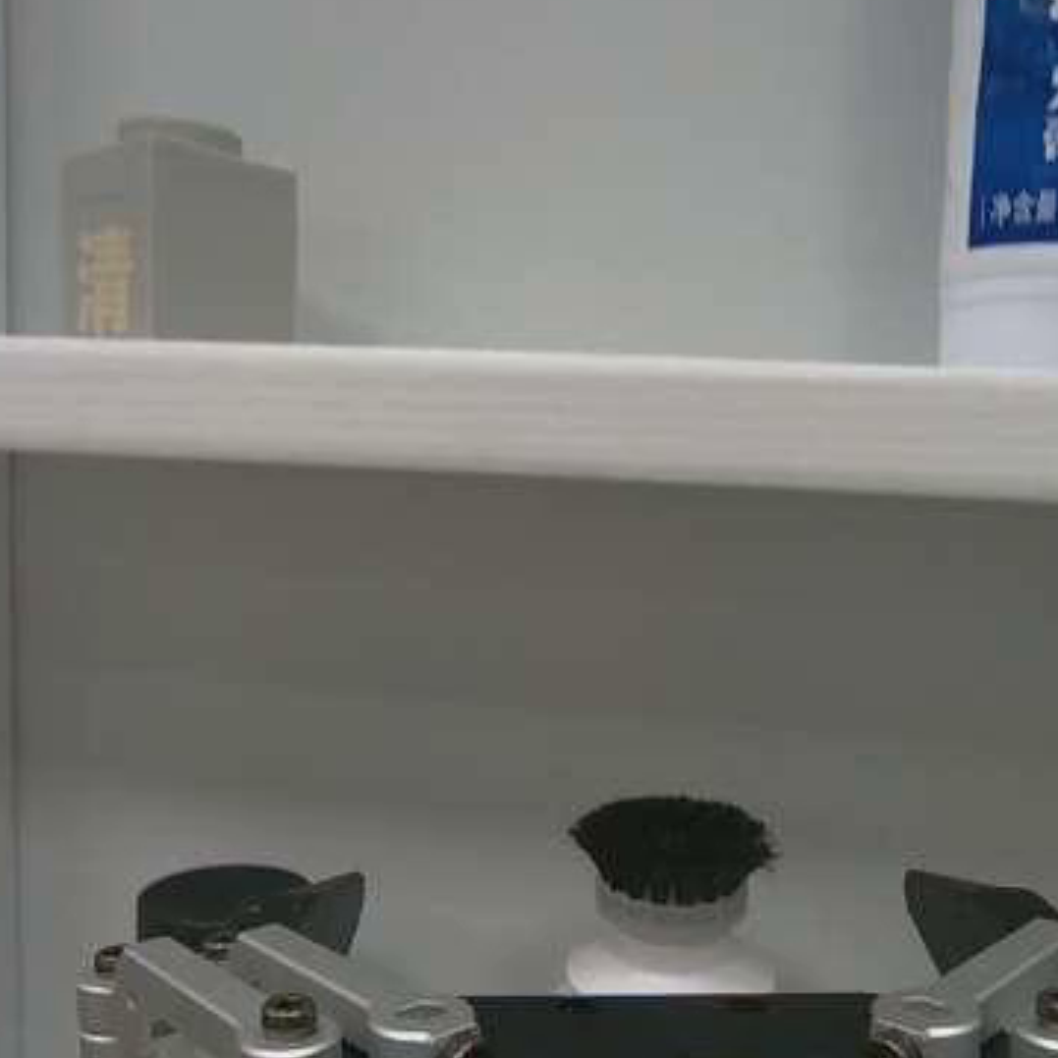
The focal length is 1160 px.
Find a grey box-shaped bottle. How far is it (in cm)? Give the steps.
Position in the image: (175, 228)
Opposite edges: (63, 229), (296, 229)
Size in the image = 296 − 63 = 233 px
Actual size ≈ 4.3 cm
Distance = focal length × actual size ÷ size in the image = 1160 × 4.3 ÷ 233 = 21.4 cm
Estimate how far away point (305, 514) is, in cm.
26.9
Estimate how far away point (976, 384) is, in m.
0.155
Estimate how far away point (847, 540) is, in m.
0.250
